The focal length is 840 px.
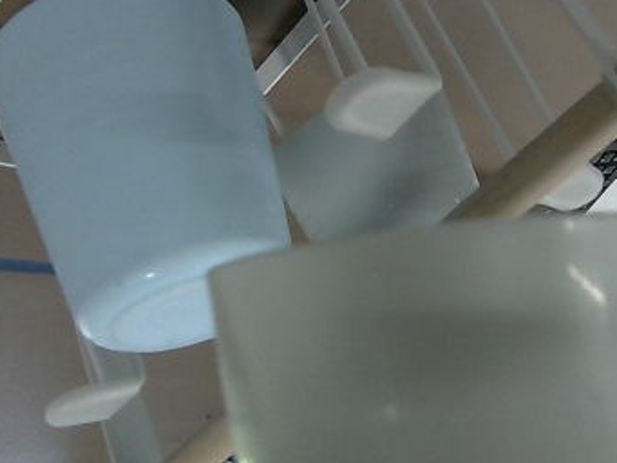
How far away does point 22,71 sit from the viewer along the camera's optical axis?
22.4 centimetres

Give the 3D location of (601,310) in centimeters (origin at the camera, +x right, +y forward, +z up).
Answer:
(3.9, 10.8, -1.0)

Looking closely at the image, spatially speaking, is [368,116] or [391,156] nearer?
[368,116]

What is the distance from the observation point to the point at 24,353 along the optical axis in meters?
0.538

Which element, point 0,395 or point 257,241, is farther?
point 0,395

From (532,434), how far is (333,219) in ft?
0.640

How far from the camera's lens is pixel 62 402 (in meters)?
0.250

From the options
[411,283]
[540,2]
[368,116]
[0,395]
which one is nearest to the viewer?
[411,283]

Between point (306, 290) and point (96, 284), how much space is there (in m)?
0.107

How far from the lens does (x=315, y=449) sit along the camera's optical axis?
11.1 cm

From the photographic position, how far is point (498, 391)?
0.337 ft

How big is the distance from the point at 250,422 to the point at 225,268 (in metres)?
0.022

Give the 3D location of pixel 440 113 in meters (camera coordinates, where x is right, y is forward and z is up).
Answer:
(0.048, 0.300, 0.043)

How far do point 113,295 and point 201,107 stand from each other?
5.2 centimetres

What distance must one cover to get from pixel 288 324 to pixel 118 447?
0.732 feet

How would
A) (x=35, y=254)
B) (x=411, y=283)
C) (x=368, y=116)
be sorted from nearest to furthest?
(x=411, y=283) → (x=368, y=116) → (x=35, y=254)

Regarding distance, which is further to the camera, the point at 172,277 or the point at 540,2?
the point at 540,2

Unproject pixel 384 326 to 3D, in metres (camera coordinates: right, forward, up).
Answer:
(0.009, 0.104, -0.012)

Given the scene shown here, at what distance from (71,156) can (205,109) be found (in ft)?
0.113

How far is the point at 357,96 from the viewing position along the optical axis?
0.582 feet

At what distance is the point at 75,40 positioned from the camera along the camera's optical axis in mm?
218

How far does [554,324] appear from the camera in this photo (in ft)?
0.343

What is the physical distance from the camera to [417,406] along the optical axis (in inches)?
4.08
